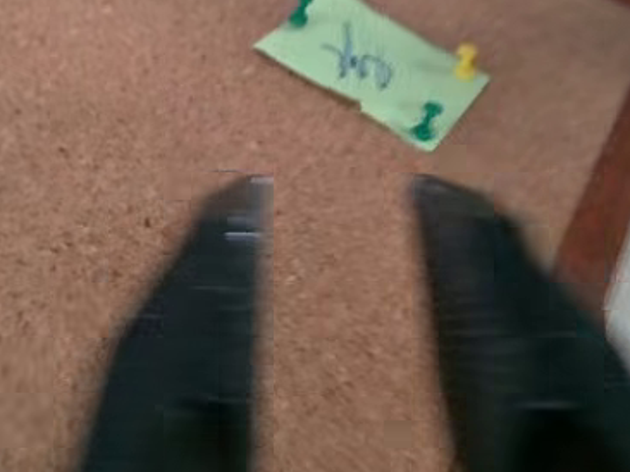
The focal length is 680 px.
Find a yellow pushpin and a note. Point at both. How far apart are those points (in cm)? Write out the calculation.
Yellow pushpin: at (467, 54), depth ~ 25.5 cm
Note: at (352, 49), depth ~ 26.3 cm
Offset across the image ~ 4.3 cm
Depth offset = 26.3 - 25.5 = 0.8 cm
Straight-line distance = sqrt(offset across the image**2 + depth offset**2) = sqrt(4.3**2 + 0.8**2) = 4.4 cm
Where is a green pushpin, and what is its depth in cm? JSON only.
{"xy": [424, 131], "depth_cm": 23.3}
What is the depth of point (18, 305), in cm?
17.6
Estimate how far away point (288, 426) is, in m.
0.163
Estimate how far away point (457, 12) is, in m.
0.290
